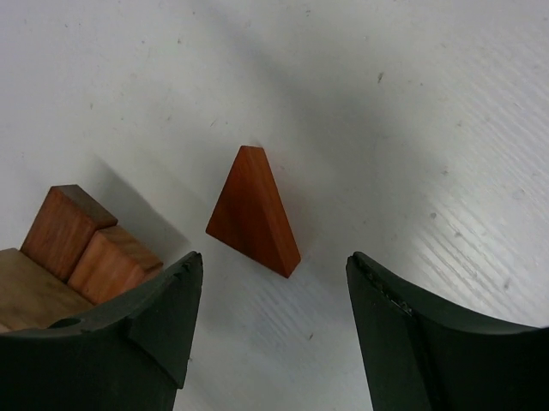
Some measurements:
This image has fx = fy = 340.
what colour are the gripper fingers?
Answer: the gripper fingers are black.
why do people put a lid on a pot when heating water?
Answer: a lid traps heat and steam, so the water boils faster and uses less energy.
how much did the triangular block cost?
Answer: can't tell from the photo.
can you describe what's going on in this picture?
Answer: a dark two-fingered gripper is held over a pale, speckled surface, with a reddish-brown triangular block sitting beyond the gap between its fingers. a few more wooden-looking blocks are grouped together at the left edge. the lighting is fairly dim and there are soft shadows on the surface.
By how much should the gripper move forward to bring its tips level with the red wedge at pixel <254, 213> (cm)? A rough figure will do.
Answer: 1 cm.
